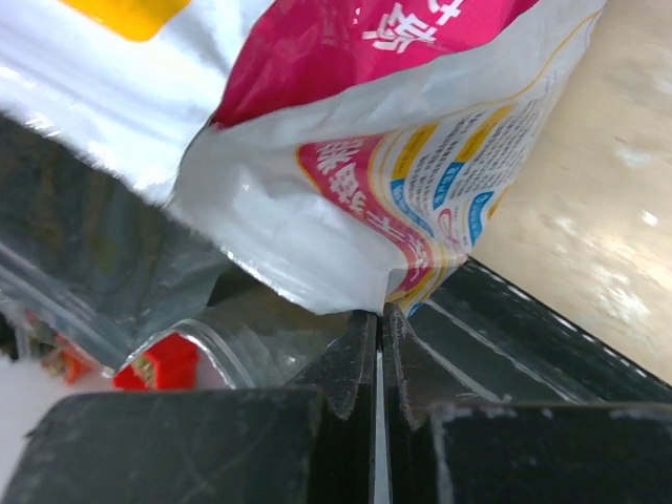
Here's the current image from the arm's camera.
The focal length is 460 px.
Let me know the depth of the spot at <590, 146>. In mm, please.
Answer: 323
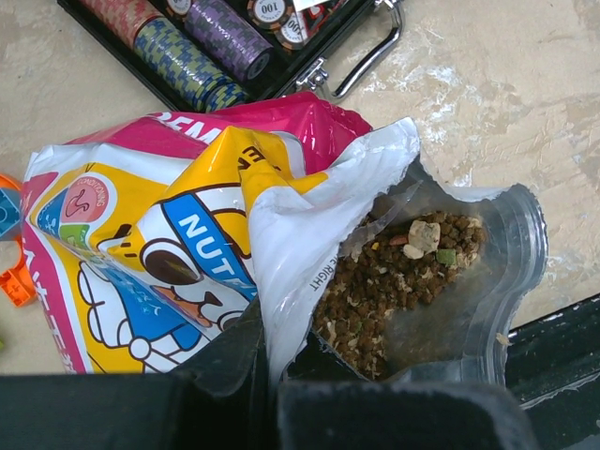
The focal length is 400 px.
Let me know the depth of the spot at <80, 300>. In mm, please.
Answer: 156
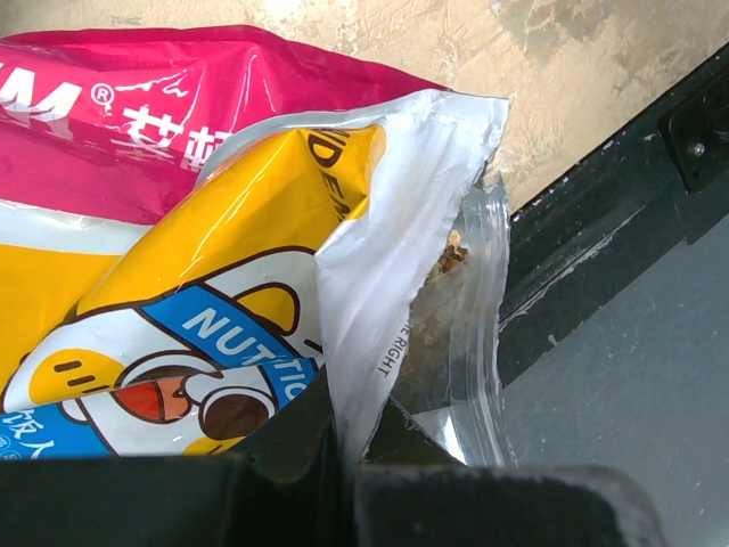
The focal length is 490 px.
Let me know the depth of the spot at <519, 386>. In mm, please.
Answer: 385
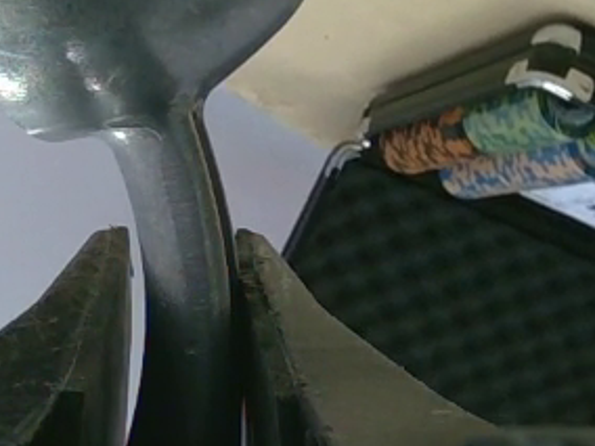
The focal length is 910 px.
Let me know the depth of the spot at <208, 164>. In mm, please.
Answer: 113
